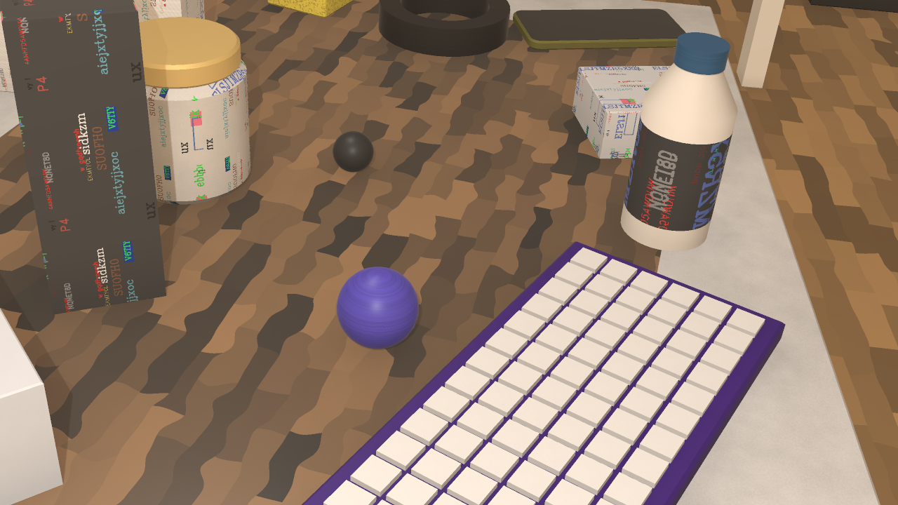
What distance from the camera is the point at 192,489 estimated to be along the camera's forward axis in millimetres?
476

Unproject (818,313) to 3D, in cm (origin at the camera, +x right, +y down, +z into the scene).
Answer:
(74.1, 12.2, 214.9)

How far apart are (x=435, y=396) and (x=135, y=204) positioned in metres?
0.184

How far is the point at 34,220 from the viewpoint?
2.102ft

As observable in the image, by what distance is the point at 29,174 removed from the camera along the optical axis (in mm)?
520

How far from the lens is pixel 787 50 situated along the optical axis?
325.5cm

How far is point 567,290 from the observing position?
1.937 feet

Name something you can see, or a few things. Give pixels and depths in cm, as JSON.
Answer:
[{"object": "phone", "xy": [597, 29], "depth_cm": 92.6}, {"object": "ball", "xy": [377, 307], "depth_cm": 53.7}]

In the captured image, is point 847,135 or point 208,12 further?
point 847,135

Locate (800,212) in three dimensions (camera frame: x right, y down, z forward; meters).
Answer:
(0.809, -0.091, 2.468)

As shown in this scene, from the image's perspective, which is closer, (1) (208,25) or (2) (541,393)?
(2) (541,393)

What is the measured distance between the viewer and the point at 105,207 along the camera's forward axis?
54.5 cm

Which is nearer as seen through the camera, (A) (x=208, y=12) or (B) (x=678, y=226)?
(B) (x=678, y=226)

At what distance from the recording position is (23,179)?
26.66 inches

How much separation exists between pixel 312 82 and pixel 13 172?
234 mm

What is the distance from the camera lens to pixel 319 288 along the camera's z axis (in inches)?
23.80

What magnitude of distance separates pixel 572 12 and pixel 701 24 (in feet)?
0.398
